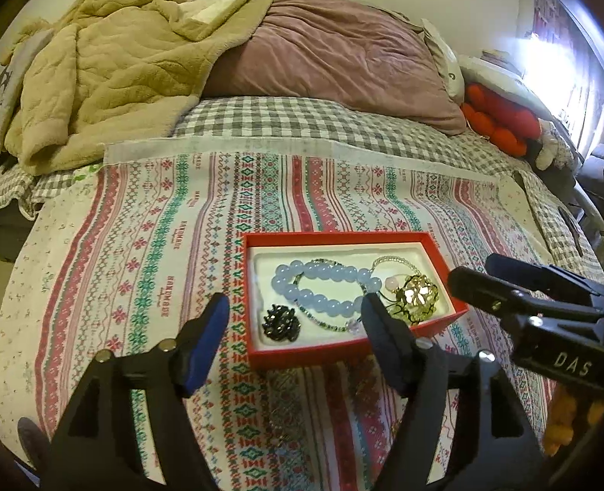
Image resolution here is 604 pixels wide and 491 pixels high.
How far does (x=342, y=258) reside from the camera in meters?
0.192

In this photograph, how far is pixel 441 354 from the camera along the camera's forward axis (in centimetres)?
7.0

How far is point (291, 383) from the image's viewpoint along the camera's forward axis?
15.5 cm

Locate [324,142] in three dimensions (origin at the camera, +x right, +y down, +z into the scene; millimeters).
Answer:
(33, -144, 309)

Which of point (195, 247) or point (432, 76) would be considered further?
point (432, 76)

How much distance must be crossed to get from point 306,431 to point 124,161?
1.236 feet

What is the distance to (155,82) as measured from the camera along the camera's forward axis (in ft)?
1.056

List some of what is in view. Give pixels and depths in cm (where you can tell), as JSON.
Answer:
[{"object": "tan blanket", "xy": [111, 71]}, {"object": "red box", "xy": [436, 258], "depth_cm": 19.6}, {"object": "pale blue bead bracelet", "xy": [323, 282]}]

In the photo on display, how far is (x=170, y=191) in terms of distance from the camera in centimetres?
27.5

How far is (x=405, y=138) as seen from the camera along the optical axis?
1.285 feet

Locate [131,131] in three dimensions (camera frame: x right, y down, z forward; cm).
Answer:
(-25.7, -17.0, 25.9)

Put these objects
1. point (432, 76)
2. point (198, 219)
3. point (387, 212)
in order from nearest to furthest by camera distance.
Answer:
point (198, 219), point (387, 212), point (432, 76)

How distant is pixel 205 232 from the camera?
8.87 inches

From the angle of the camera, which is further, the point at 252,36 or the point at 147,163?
the point at 252,36

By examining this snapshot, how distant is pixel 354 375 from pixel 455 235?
0.241 m

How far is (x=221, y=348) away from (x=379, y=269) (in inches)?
5.60

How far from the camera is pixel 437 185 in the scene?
351 millimetres

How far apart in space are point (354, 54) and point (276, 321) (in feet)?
2.074
